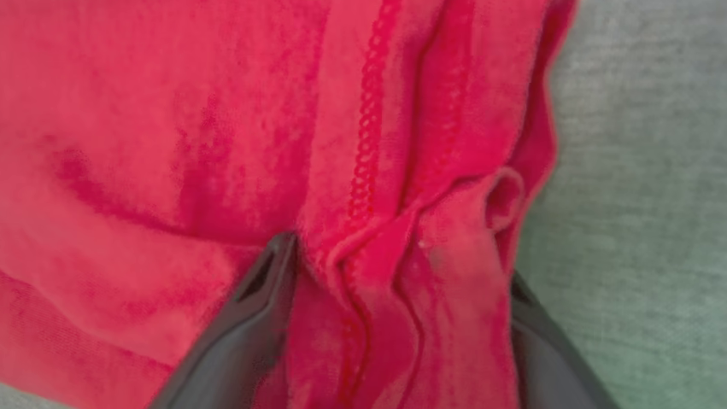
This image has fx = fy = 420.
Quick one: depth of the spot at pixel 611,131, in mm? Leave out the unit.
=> 81
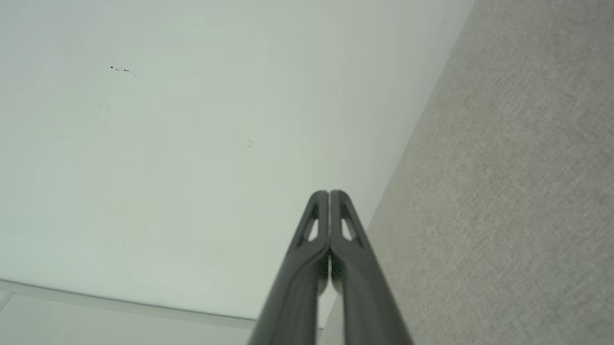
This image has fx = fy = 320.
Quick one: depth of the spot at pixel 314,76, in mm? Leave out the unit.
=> 577
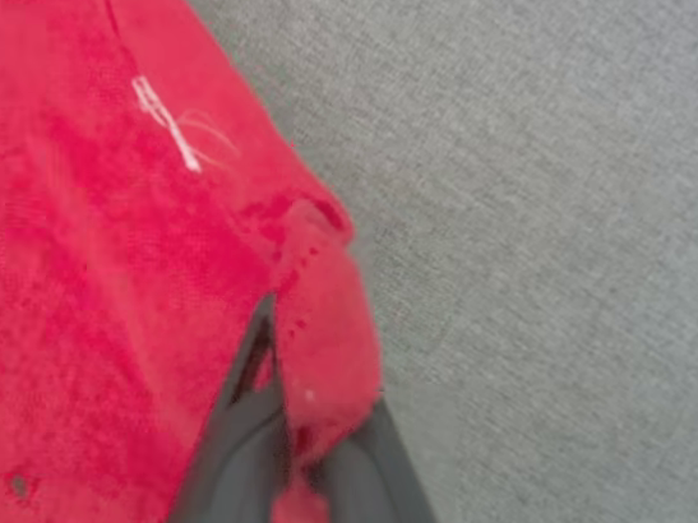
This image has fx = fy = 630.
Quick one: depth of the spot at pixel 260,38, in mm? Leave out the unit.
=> 183
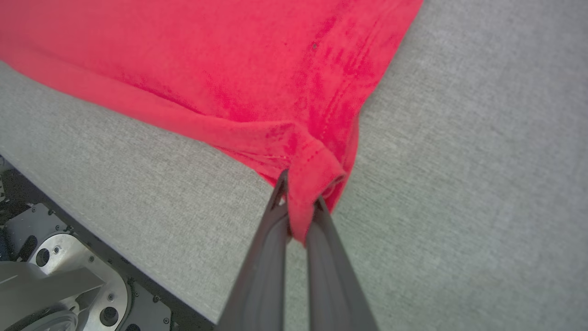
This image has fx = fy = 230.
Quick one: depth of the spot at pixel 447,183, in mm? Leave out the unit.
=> 117
